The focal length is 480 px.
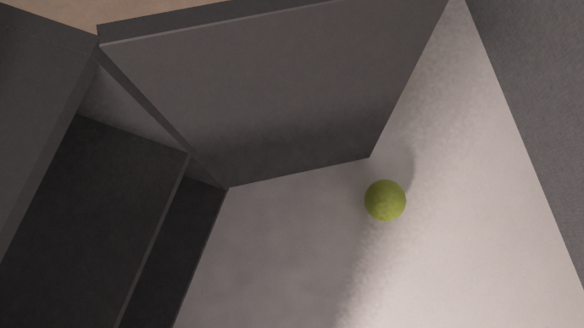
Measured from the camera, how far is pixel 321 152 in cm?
63.0

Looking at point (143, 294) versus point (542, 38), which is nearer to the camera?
point (542, 38)

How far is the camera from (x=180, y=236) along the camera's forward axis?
27.45 inches

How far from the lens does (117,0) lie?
1173 mm

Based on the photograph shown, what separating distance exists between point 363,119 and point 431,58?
0.306 meters

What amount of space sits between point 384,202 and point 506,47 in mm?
301

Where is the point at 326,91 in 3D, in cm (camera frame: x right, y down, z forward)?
(3.0, -6.4, 41.6)

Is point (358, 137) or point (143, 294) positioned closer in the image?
point (358, 137)

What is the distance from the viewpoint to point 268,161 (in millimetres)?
614

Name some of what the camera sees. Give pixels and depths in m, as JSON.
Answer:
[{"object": "ball", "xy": [385, 200], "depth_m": 0.650}]

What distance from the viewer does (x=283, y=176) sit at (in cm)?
72.4

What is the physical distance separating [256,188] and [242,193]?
0.021 metres

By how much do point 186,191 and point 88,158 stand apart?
22.6 centimetres

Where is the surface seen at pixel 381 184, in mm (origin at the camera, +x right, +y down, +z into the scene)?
(126, 28, 662)

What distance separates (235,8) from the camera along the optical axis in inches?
11.01

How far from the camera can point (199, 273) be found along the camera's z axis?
697mm

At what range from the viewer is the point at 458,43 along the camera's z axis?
762 mm
